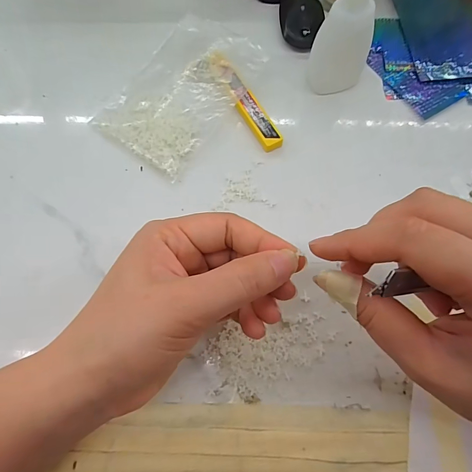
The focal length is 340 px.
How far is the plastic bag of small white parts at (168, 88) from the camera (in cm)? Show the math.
Endpoints: (232, 30), (131, 151)
True size ≈ 12.3 cm
Apparent size = √((232 − 131)² + (151 − 30)²) = 158 px
Depth = focal length × true size / apparent size = 340 × 12.3 / 158 = 26.5 cm
